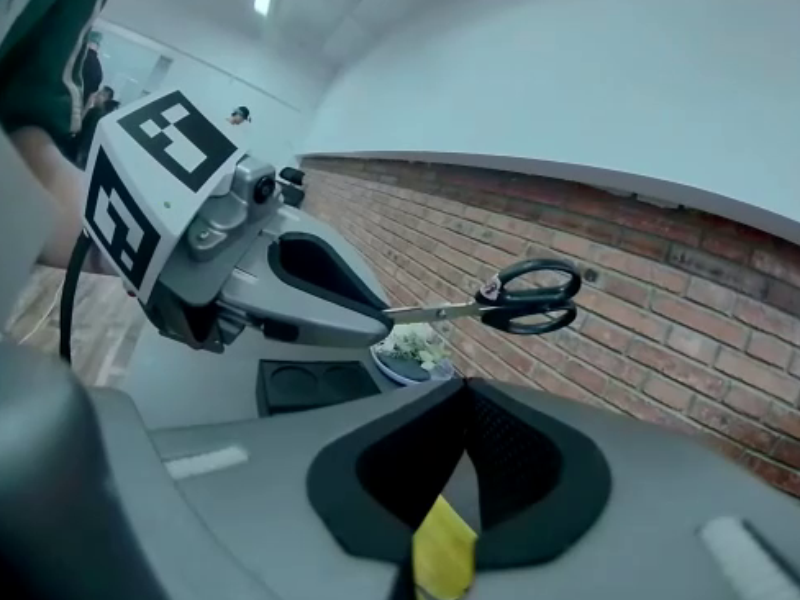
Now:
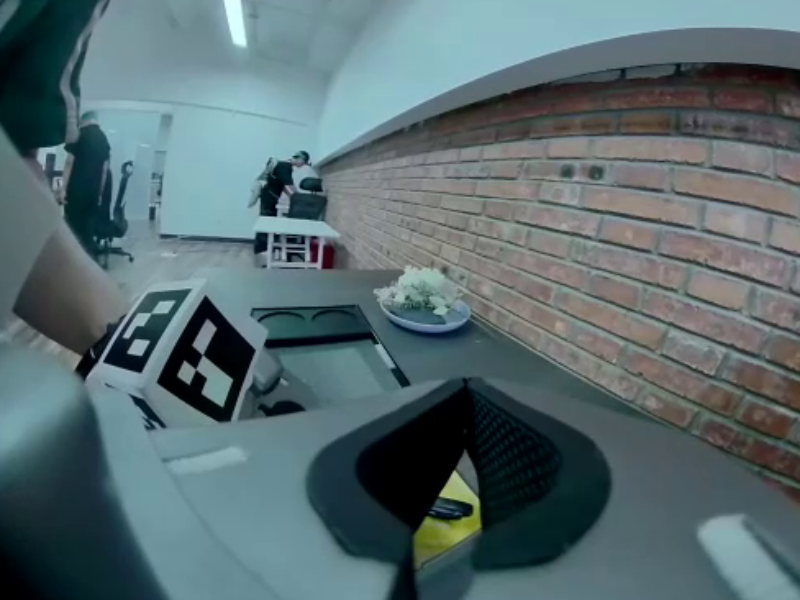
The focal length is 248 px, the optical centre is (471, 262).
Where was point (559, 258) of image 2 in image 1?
[543, 339]
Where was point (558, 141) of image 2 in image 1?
[563, 235]
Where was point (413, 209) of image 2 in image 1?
[404, 245]
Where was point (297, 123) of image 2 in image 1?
[292, 107]
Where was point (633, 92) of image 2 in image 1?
[639, 214]
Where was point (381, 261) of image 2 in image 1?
hidden
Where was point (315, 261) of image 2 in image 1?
hidden
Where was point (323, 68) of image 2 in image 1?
[334, 59]
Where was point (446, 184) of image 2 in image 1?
[444, 234]
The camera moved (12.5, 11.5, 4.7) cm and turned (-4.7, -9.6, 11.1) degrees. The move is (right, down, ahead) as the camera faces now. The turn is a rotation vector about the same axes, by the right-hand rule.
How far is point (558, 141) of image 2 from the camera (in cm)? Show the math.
In image 1: (563, 235)
Lens distortion: too large to triangulate
Estimated depth ~ 56.6 cm
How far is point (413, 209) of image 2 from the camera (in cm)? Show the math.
In image 1: (404, 245)
Lens distortion: small
Corrected for the turn = (404, 245) rotated by (4.7, 9.6, -11.1) degrees = (443, 234)
Shift in x = 443 - 413 = 30 px
Pixels from centre = 443 - 471 = -28 px
Depth = (focal length * move right - pixels from centre * move ahead) / shift = (248 * 12.5 - (-28) * 4.7) / 30 = (3100 - (-131.6)) / 30 = 3231.6 / 30 = 107.7 cm
